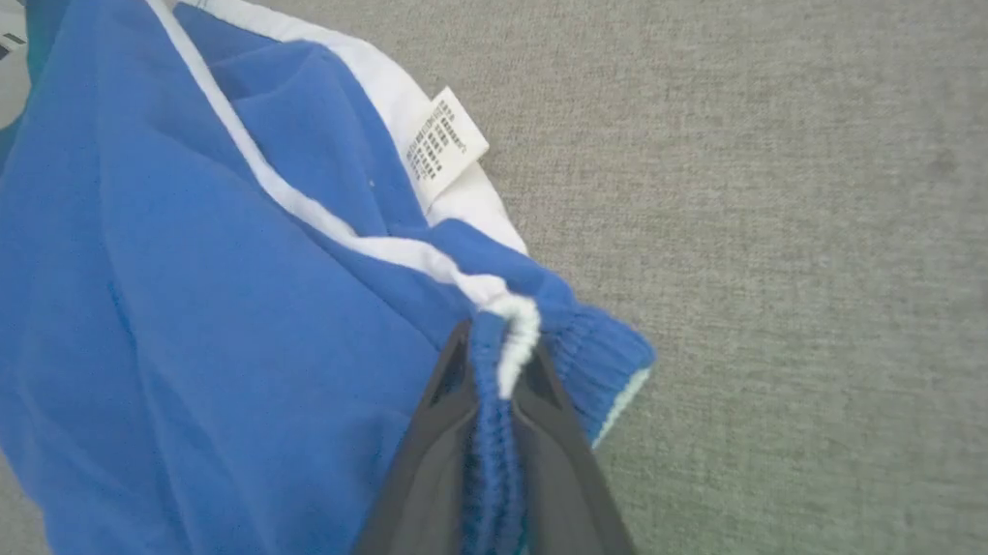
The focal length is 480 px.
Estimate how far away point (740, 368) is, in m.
0.100
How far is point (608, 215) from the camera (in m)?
0.123
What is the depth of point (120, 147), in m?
0.153
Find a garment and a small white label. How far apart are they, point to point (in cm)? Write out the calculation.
Garment: at (224, 293), depth ≈ 13.2 cm
Small white label: at (448, 145), depth ≈ 13.4 cm
Difference across the image ≈ 7.4 cm
Depth difference = 13.4 - 13.2 = 0.2 cm
Total distance = √(difference across the image² + depth difference²) = √(7.4² + 0.2²) = 7.4 cm
